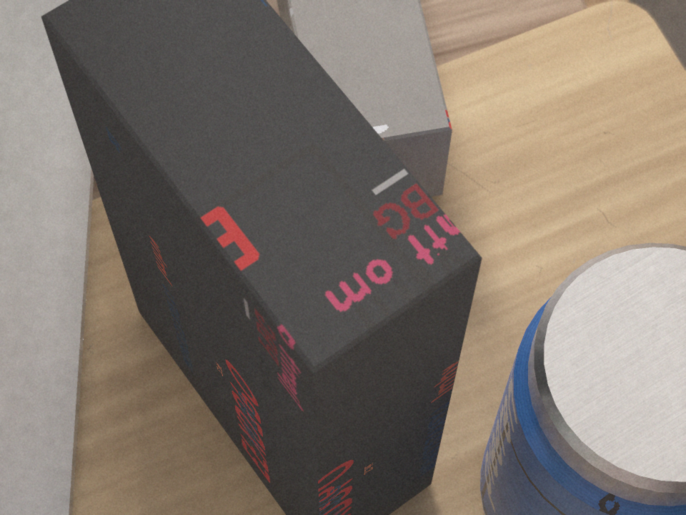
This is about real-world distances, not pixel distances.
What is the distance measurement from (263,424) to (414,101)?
4.68 inches

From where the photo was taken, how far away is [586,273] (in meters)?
0.33

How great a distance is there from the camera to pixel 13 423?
1.417ft

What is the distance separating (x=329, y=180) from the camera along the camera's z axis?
285 mm

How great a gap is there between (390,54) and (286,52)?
0.14 m

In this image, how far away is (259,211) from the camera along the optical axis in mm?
282

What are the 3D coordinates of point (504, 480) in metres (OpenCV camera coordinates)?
(0.042, 0.057, 0.378)

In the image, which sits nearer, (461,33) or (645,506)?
(645,506)

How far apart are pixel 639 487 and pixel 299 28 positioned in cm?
18.8

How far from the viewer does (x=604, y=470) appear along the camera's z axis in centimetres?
31.8

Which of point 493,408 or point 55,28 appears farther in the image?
point 493,408

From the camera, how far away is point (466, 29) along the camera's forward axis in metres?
0.50

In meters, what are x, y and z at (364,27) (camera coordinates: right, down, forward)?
(0.006, -0.069, 0.442)

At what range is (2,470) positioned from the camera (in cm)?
42.6

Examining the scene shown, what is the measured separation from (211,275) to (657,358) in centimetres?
10.1

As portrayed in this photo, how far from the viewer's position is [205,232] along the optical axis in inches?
11.10

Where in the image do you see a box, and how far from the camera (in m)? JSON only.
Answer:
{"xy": [272, 244], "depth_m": 0.280}

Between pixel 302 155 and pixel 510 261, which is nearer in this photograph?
pixel 302 155
